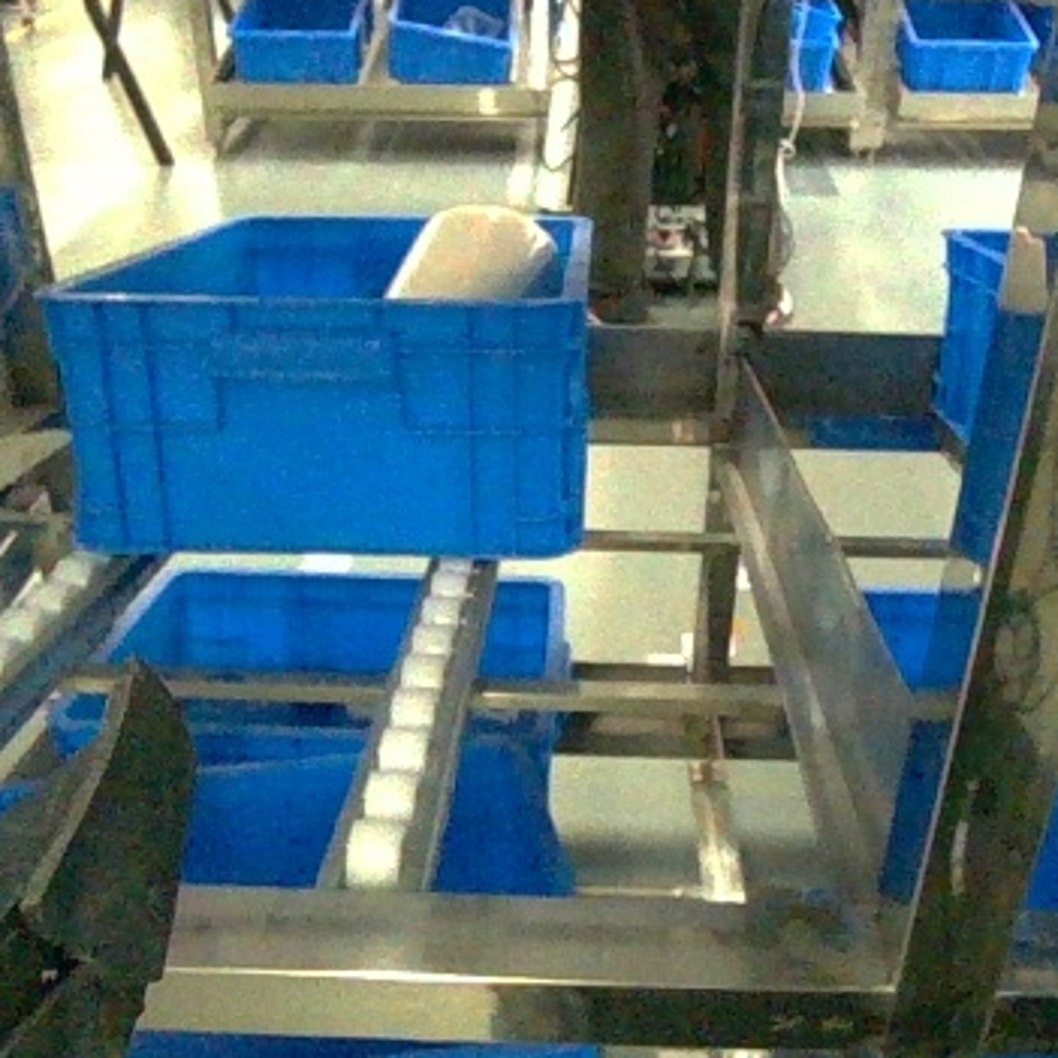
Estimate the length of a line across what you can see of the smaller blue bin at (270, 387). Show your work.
Physical size ~ 31.0 cm
Opposite edges: (61, 387), (589, 387)
Apparent size = 589 - 61 = 528 px
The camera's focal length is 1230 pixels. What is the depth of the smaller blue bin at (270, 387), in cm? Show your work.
Distance from the camera = focal length * physical size / apparent size = 1230 * 31.0 / 528 = 72.2 cm
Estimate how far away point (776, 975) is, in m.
0.44
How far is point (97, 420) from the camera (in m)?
0.72
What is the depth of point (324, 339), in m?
0.69
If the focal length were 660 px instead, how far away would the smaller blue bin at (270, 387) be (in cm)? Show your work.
Distance from the camera = focal length * physical size / apparent size = 660 * 31.0 / 528 = 38.8 cm
